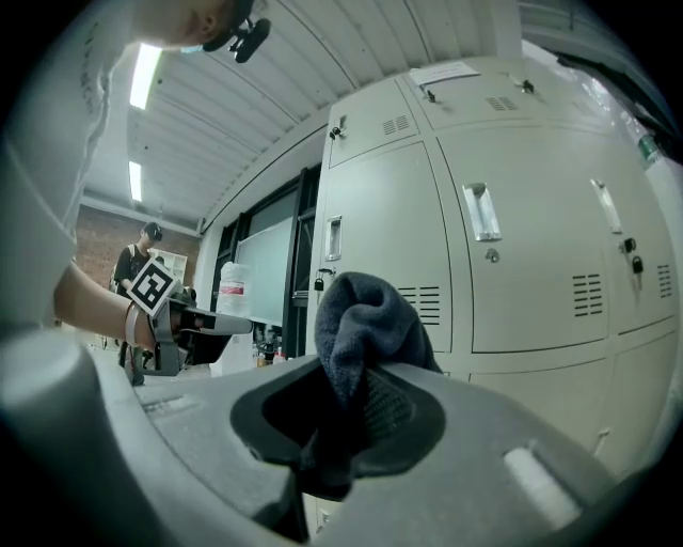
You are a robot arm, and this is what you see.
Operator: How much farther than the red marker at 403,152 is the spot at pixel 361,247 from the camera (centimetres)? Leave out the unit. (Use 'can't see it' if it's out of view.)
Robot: can't see it
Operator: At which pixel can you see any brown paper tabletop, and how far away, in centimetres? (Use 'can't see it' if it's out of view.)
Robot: can't see it
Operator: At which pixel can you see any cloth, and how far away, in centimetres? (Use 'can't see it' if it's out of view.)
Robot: 363,319, 9.0 centimetres
